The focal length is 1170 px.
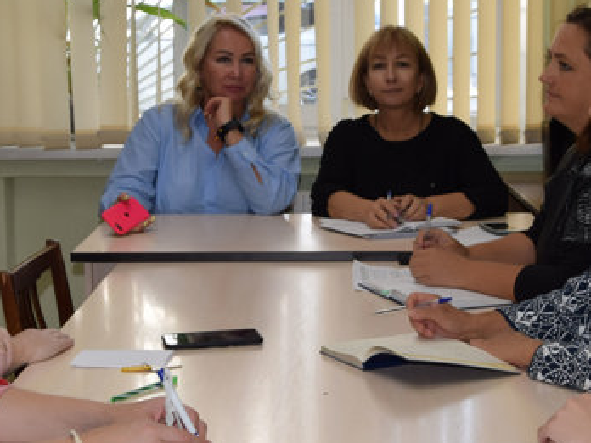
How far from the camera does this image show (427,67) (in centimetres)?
401

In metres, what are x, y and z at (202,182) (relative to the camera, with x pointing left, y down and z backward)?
(0.32, -0.14, -4.10)

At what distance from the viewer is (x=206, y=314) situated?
2466mm

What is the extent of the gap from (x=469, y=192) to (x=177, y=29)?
1.46 m

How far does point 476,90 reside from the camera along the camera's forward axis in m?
4.64

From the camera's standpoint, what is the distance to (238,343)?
2.19 meters

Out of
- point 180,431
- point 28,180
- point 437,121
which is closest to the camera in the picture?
point 180,431

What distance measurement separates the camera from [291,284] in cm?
277

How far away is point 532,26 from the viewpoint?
4.57m

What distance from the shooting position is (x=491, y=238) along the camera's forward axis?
130 inches

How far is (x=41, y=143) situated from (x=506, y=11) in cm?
193

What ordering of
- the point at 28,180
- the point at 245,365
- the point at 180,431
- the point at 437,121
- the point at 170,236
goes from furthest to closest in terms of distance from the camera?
the point at 28,180 → the point at 437,121 → the point at 170,236 → the point at 245,365 → the point at 180,431

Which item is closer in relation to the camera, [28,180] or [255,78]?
[255,78]

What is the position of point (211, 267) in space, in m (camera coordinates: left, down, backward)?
(0.21, 0.12, -3.00)

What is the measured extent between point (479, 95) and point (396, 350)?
281cm

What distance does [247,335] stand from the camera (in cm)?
223

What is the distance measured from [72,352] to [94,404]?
1.46 feet

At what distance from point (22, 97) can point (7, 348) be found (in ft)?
8.78

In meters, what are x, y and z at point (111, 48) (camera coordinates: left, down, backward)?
(0.72, -0.68, -4.57)

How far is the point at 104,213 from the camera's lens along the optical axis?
3.46 m

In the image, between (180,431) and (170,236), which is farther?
(170,236)

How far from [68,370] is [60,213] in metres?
2.98

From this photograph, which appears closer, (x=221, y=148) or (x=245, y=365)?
(x=245, y=365)
